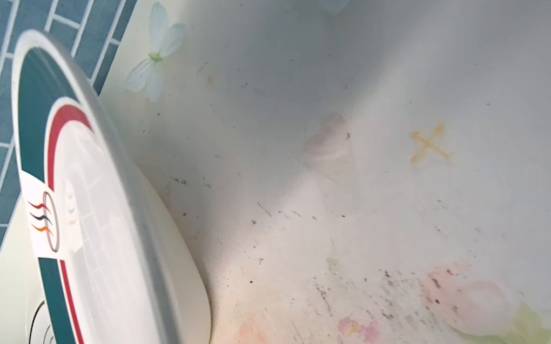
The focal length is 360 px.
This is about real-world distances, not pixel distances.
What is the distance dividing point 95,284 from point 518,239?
22.3 centimetres

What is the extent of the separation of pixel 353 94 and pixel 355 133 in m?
0.027

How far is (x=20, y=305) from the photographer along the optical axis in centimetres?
52.0

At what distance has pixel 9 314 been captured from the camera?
20.07 inches

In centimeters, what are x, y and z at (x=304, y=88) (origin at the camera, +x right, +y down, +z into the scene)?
(1.9, -6.1, 31.7)

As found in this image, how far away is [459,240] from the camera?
0.246 meters

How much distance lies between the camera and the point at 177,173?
15.25 inches

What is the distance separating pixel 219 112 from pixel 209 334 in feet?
0.652

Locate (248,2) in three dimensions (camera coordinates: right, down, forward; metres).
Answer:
(-0.029, -0.146, 0.363)

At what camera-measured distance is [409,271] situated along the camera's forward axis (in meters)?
0.257

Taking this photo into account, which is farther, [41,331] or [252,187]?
[41,331]

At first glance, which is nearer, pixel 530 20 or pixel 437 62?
pixel 530 20

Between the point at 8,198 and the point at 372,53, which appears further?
the point at 8,198

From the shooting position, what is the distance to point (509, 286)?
231 mm

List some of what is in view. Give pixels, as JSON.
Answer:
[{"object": "teal-and-red banded plate", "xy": [110, 270]}]

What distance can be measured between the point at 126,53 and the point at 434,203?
0.402 m

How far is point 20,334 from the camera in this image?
1.699 feet

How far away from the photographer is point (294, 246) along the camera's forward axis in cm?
30.2
